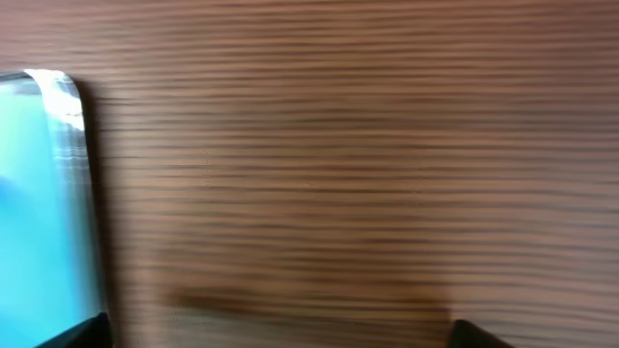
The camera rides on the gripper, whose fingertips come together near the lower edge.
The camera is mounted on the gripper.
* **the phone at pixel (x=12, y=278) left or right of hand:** Left
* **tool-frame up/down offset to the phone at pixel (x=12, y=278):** Up: 0.6 cm
